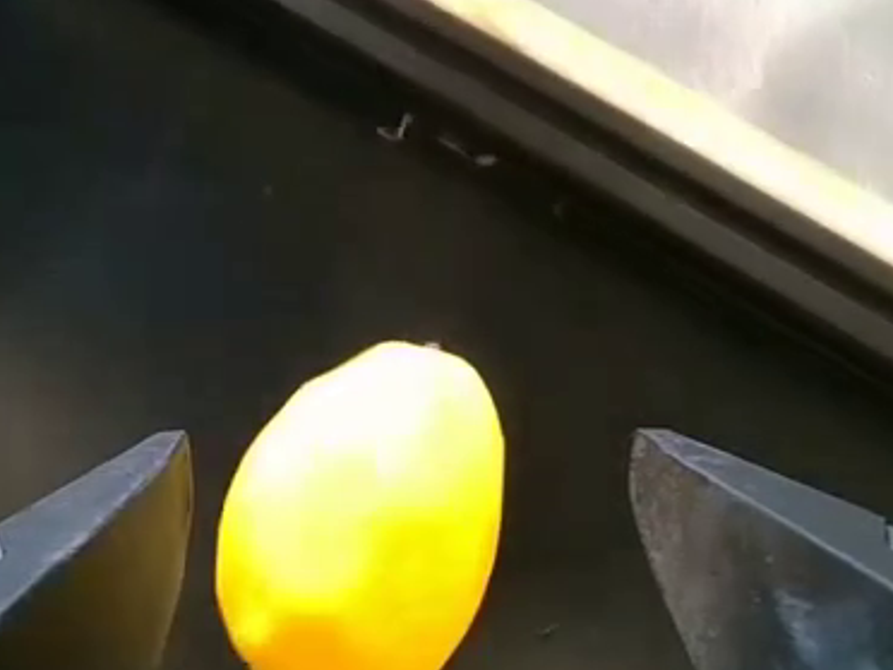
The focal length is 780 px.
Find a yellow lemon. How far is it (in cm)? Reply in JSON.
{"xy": [363, 527], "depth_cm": 12.1}
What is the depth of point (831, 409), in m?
0.174
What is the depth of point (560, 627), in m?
0.164
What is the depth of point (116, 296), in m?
0.177
